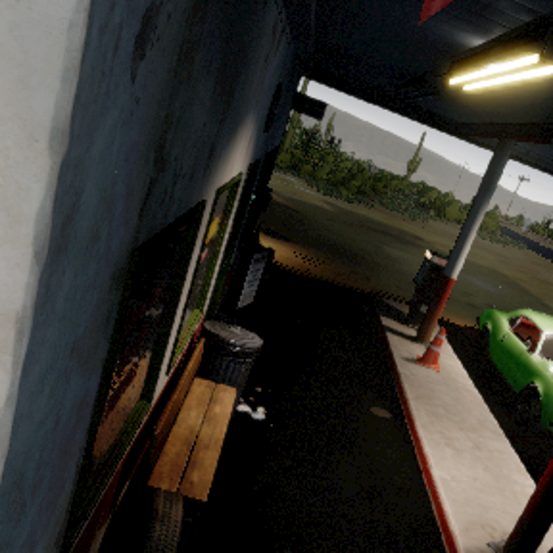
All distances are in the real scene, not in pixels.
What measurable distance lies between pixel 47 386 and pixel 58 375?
9 centimetres

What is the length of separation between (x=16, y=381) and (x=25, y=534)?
0.87 meters

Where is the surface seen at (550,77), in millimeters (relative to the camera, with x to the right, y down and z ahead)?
(2503, -1764, 5684)

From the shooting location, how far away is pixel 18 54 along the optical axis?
145cm

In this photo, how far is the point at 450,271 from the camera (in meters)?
11.0

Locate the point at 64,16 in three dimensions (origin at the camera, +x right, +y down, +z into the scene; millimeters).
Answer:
(-431, -524, 1429)

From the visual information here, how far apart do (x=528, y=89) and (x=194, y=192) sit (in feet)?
14.9

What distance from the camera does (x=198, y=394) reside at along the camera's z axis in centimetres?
607

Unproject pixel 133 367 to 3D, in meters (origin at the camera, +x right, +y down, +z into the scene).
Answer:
(-0.85, 0.58, 3.79)

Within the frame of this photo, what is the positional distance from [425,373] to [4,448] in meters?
8.81

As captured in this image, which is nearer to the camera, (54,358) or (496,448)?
(54,358)

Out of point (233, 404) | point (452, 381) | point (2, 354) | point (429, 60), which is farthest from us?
point (452, 381)

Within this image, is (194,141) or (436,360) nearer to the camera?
(194,141)

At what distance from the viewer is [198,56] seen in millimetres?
2721

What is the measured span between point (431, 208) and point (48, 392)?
5536cm

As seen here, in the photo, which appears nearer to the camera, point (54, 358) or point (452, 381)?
point (54, 358)

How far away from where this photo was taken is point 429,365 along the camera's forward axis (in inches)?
400

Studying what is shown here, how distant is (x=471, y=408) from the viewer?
8.94 meters

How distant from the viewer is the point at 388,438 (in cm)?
751

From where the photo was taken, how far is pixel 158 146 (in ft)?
8.10

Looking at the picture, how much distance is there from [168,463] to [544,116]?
6.50m

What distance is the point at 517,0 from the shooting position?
155 inches

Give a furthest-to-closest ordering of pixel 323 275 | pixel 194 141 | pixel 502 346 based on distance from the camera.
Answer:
pixel 323 275
pixel 502 346
pixel 194 141
